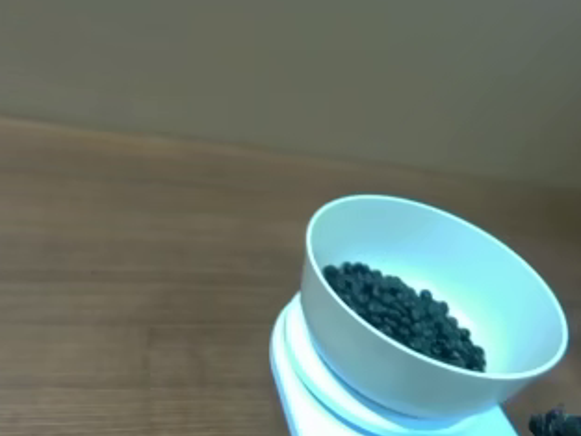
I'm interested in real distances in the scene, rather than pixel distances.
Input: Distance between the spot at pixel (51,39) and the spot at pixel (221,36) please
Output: 6.3 inches.
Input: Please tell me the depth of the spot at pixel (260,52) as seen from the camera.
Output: 24.2 inches.
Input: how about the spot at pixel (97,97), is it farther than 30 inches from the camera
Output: No.
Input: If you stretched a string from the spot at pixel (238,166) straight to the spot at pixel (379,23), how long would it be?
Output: 8.2 inches.
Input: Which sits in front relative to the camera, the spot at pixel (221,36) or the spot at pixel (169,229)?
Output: The spot at pixel (169,229).
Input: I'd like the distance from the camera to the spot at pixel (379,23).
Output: 24.8 inches.
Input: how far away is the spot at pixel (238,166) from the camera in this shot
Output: 24.7 inches.
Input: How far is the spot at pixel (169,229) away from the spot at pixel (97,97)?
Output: 7.3 inches.
